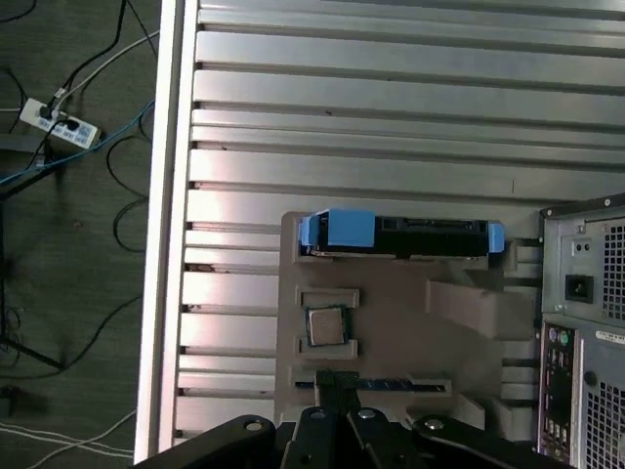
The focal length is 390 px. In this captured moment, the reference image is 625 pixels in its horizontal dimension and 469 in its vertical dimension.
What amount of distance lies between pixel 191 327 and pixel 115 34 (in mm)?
1257

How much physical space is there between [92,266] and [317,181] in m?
1.078

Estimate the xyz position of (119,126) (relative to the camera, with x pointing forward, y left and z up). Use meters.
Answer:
(1.225, 0.607, 0.358)

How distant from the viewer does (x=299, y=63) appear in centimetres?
38.7

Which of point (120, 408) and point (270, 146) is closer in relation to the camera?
point (270, 146)

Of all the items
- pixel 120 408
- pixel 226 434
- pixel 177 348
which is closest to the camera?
pixel 226 434

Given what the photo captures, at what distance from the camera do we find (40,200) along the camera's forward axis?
1203 millimetres

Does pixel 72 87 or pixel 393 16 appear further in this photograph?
pixel 72 87

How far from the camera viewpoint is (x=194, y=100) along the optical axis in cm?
38.3

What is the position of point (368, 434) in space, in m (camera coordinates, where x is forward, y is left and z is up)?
(0.102, -0.016, -0.052)

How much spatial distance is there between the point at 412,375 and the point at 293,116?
0.275 m

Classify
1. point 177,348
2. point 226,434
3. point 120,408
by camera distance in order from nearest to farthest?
point 226,434 < point 177,348 < point 120,408

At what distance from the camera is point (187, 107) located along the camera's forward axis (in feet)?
1.250

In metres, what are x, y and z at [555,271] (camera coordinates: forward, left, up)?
(0.371, -0.237, -0.031)

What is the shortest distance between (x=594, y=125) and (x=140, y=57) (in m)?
1.283

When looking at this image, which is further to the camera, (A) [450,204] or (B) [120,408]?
(B) [120,408]

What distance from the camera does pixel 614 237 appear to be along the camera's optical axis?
311 mm

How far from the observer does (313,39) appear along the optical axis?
1.274ft

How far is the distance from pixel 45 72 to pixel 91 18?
0.757 ft

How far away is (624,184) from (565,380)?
212mm

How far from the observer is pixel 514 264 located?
13.28 inches

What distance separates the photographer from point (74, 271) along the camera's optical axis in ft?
3.930

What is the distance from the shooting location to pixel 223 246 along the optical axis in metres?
0.380
